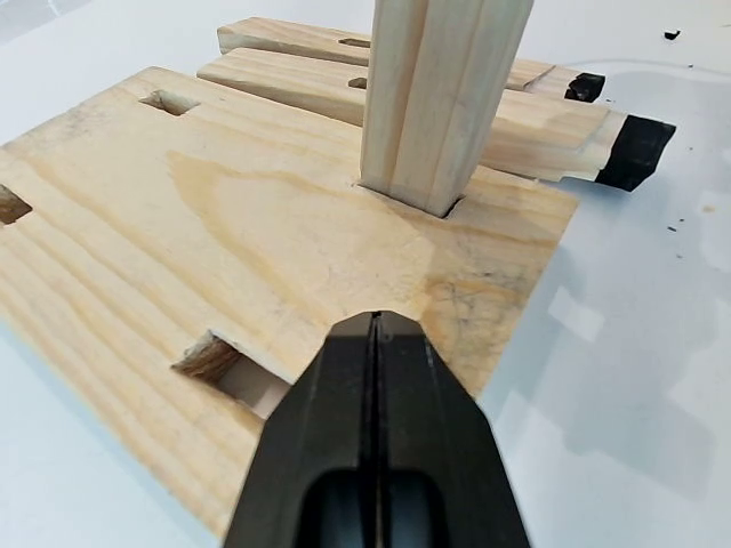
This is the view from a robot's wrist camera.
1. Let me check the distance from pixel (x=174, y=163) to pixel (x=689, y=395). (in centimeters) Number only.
19.4
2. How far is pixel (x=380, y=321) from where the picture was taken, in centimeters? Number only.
9.3
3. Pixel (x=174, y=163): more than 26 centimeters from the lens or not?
No
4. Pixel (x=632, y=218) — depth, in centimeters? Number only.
14.0
